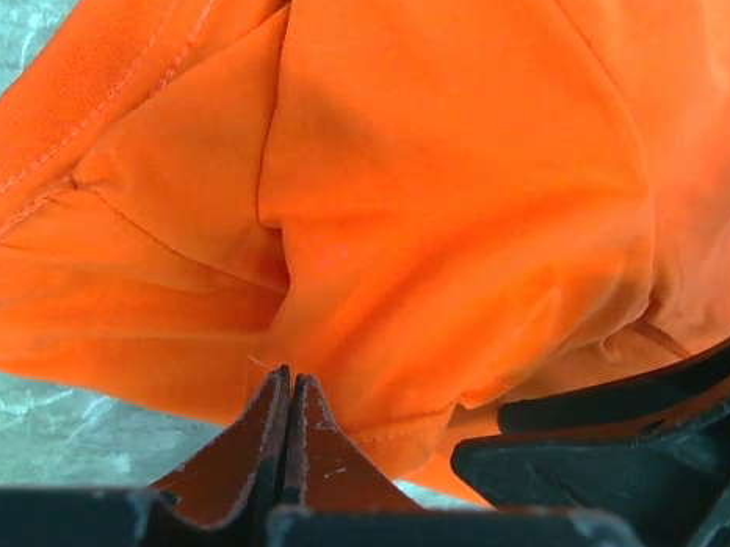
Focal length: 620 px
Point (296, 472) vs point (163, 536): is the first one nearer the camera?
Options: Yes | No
No
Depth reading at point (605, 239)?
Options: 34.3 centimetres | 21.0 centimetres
21.0 centimetres
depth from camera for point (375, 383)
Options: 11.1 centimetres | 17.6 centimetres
17.6 centimetres
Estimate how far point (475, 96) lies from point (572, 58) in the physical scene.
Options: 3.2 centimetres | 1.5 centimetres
3.2 centimetres
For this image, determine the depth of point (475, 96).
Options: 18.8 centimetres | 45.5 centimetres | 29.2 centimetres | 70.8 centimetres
18.8 centimetres
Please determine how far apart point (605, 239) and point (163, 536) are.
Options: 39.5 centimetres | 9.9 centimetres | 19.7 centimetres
19.7 centimetres
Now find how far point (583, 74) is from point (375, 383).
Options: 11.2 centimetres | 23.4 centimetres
11.2 centimetres
